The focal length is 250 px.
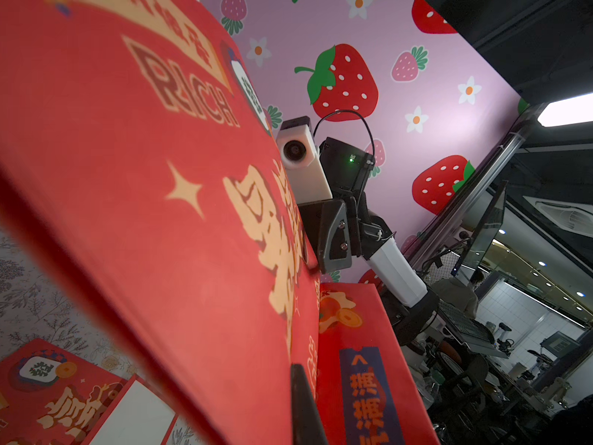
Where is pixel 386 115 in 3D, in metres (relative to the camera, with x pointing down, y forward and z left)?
(-0.253, 0.638, -0.226)

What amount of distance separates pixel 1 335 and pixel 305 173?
0.538 m

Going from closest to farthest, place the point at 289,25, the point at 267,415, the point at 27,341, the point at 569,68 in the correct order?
the point at 267,415, the point at 27,341, the point at 289,25, the point at 569,68

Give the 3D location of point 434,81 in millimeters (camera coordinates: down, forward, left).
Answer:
(-320, 615, -335)

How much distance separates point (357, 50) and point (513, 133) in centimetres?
43.3

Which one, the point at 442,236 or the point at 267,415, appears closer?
the point at 267,415

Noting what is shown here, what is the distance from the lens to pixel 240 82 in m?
0.136

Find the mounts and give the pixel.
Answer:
[329, 255]

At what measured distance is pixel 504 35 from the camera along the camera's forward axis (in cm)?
186.8

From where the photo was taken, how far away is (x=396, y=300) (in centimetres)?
47.7

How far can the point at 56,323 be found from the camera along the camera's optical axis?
1.456ft

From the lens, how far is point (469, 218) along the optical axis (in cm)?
69.3

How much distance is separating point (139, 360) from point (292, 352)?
0.061 m

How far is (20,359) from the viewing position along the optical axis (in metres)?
0.372

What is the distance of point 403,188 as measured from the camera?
2.246 ft

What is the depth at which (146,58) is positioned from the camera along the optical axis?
6.1 centimetres

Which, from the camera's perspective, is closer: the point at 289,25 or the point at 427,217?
the point at 289,25

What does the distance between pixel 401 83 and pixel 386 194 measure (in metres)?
0.255
